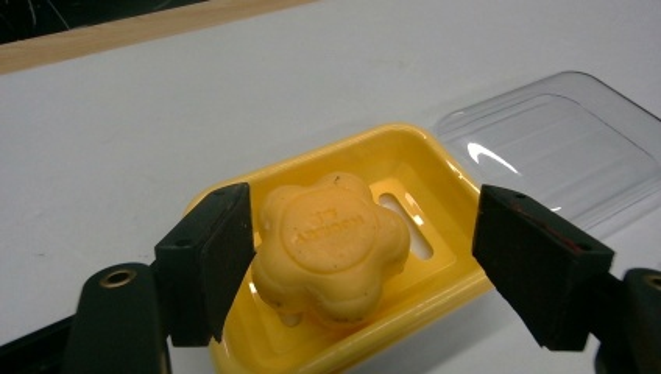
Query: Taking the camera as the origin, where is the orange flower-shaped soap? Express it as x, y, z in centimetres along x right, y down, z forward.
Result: (0.1, 2.3, 12.6)
